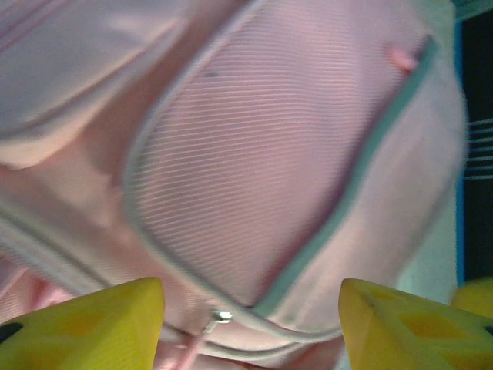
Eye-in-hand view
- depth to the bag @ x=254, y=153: 13.2 cm.
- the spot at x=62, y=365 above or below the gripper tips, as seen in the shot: Below.
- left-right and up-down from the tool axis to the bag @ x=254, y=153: 0.1 cm right and 2.5 cm up.
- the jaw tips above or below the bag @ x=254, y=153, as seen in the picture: Below.
